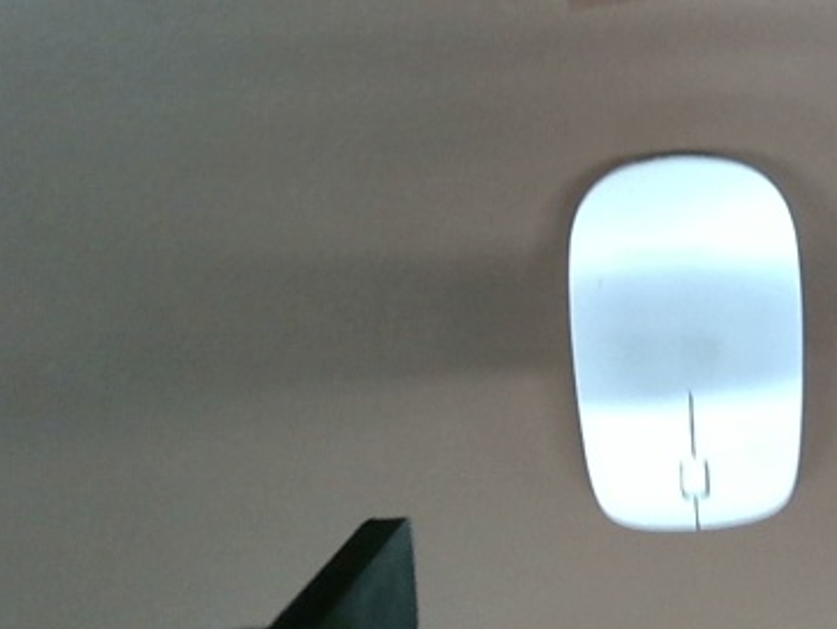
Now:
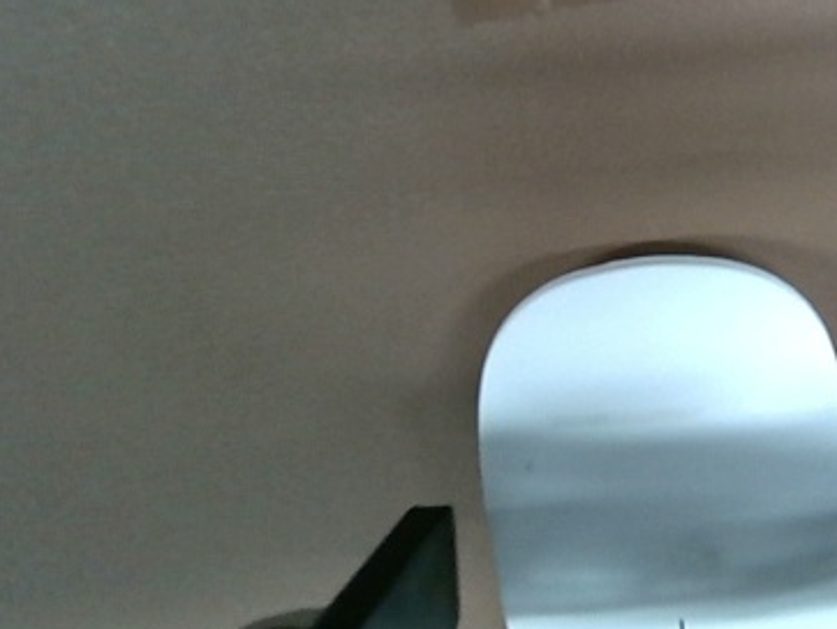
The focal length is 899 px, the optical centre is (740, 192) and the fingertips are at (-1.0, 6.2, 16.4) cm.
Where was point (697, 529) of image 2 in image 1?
[702, 336]
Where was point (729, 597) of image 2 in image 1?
[722, 380]
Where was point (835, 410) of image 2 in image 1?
[793, 264]
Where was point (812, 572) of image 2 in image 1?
[777, 369]
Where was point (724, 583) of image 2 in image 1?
[719, 371]
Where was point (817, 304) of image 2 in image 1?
[784, 192]
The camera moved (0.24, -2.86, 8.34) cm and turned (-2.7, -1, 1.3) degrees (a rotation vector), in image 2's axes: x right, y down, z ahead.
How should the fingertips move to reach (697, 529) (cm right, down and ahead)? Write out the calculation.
Same point in image 1: (702, 336)
Lens distortion: small
With the camera's turn undone = (702, 336) rotated by (2.7, 1, -1.3) degrees = (721, 293)
Shift in y = 293 - 529 = -236 px
Pixels from centre = 293 - 192 = 101 px
Depth = (focal length × move down - pixels from centre × move ahead) / shift = (899 × (-2.86) - 101 × 8.34) / (-236) = (-2571.14 - 842.34) / (-236) = -3413.48 / (-236) = 14.5 cm
Right of the camera = (x - centre x) × depth / focal length = (697 - 740) × 14.5 / 899 = -0.7 cm
Down from the camera = (y - centre y) × depth / focal length = (529 - 192) × 14.5 / 899 = 5.4 cm
From the fingertips = (right, down, depth) - fingertips = (-0.7, 5.4, 14.5) - (-1.0, 6.2, 16.4) = (0.3, -0.8, -1.9) cm
Would closing now pinch that exact spot? yes
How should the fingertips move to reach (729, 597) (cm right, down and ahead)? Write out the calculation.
Same point in image 1: (722, 380)
Lens distortion: small
With the camera's turn undone = (722, 380) rotated by (2.7, 1, -1.3) degrees = (742, 336)
Shift in y = 336 - 597 = -261 px
Pixels from centre = 336 - 192 = 144 px
Depth = (focal length × move down - pixels from centre × move ahead) / shift = (899 × (-2.86) - 144 × 8.34) / (-261) = (-2571.14 - 1200.96) / (-261) = -3772.1 / (-261) = 14.5 cm
Right of the camera = (x - centre x) × depth / focal length = (729 - 740) × 14.5 / 899 = -0.2 cm
Down from the camera = (y - centre y) × depth / focal length = (597 - 192) × 14.5 / 899 = 6.5 cm
From the fingertips = (right, down, depth) - fingertips = (-0.2, 6.5, 14.5) - (-1.0, 6.2, 16.4) = (0.8, 0.3, -1.9) cm
Would closing now pinch that exact spot? yes
